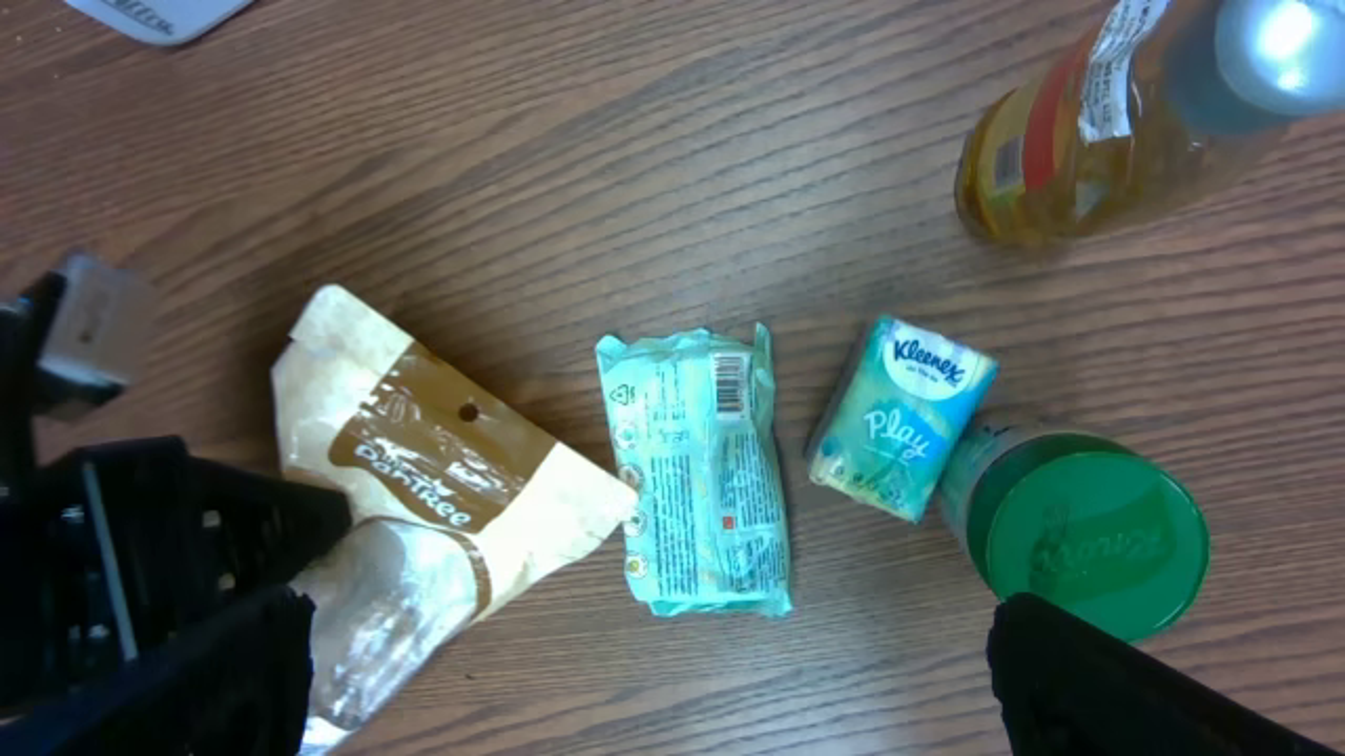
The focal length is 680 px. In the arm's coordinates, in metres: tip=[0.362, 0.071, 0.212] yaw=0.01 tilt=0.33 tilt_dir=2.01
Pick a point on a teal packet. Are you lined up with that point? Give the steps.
Teal packet: pixel (688, 381)
Spot straight below the gripper: (734, 399)
Offset right in the picture: about -0.020 m
Offset up in the picture: about 0.007 m
Picture right, in the arm's axes = (cos(yaw), sin(yaw)) = (cos(0.01), sin(0.01)) = (1.000, 0.010)
Picture up, in the arm's axes = (-sin(yaw), cos(yaw)) = (-0.010, 1.000)
Move = offset right * picture right + offset up * picture up = -0.020 * (1.000, 0.010) + 0.007 * (-0.010, 1.000) = (-0.020, 0.007) m
Goal = tip + move = (0.362, 0.071) + (-0.020, 0.007) = (0.342, 0.078) m
Distance to move = sqrt((-0.020)^2 + 0.007^2) = 0.021 m
Lined up (within 0.02 m)? 0.021 >= 0.02, so no
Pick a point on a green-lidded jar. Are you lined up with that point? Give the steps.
Green-lidded jar: pixel (1077, 523)
Spot straight below the gripper: (734, 399)
Offset right in the picture: about 0.112 m
Offset up in the picture: about -0.026 m
Picture right, in the arm's axes = (cos(yaw), sin(yaw)) = (cos(0.01), sin(0.01)) = (1.000, 0.010)
Picture up, in the arm's axes = (-sin(yaw), cos(yaw)) = (-0.010, 1.000)
Move = offset right * picture right + offset up * picture up = 0.112 * (1.000, 0.010) + (-0.026) * (-0.010, 1.000) = (0.112, -0.025) m
Goal = tip + move = (0.362, 0.071) + (0.112, -0.025) = (0.474, 0.046) m
Distance to move = sqrt(0.112^2 + (-0.025)^2) = 0.115 m
Lined up (within 0.02 m)? 0.115 >= 0.02, so no
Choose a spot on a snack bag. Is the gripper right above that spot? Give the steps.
Snack bag: pixel (484, 505)
Spot straight below the gripper: (734, 399)
Offset right in the picture: about -0.105 m
Offset up in the picture: about -0.047 m
Picture right, in the arm's axes = (cos(yaw), sin(yaw)) = (cos(0.01), sin(0.01)) = (1.000, 0.010)
Picture up, in the arm's axes = (-sin(yaw), cos(yaw)) = (-0.010, 1.000)
Move = offset right * picture right + offset up * picture up = -0.105 * (1.000, 0.010) + (-0.047) * (-0.010, 1.000) = (-0.105, -0.048) m
Goal = tip + move = (0.362, 0.071) + (-0.105, -0.048) = (0.257, 0.023) m
Distance to move = sqrt((-0.105)^2 + (-0.048)^2) = 0.115 m
Lined up (within 0.02 m)? 0.115 >= 0.02, so no
